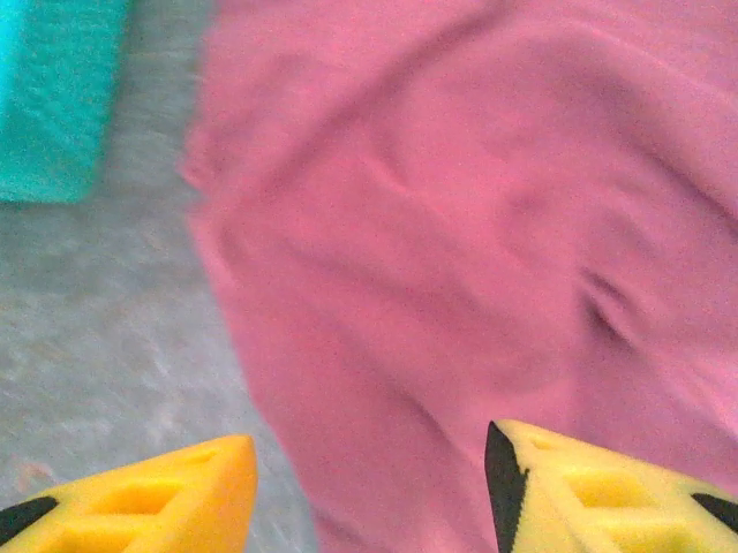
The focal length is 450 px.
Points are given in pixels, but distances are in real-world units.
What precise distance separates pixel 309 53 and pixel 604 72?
172 mm

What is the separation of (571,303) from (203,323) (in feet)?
0.64

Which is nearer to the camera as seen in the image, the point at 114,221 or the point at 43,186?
the point at 43,186

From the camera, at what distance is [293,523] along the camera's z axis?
0.736 ft

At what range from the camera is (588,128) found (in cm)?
25.0

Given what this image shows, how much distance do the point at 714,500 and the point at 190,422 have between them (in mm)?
229

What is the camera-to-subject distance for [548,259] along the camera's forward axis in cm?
23.8

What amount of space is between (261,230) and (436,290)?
0.336ft

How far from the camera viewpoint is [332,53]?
0.890 feet

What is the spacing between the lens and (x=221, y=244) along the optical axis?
0.25 metres

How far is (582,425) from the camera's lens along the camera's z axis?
0.22m

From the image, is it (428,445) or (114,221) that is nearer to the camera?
(428,445)

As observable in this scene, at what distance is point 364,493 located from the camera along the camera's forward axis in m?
0.22

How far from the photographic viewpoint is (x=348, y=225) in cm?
25.1

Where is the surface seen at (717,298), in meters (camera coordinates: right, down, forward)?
(0.180, 0.011, 0.228)

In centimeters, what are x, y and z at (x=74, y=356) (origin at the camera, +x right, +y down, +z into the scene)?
(-16.0, 4.4, 24.9)

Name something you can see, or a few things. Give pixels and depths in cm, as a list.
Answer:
- maroon cloth (461, 230): 24.5 cm
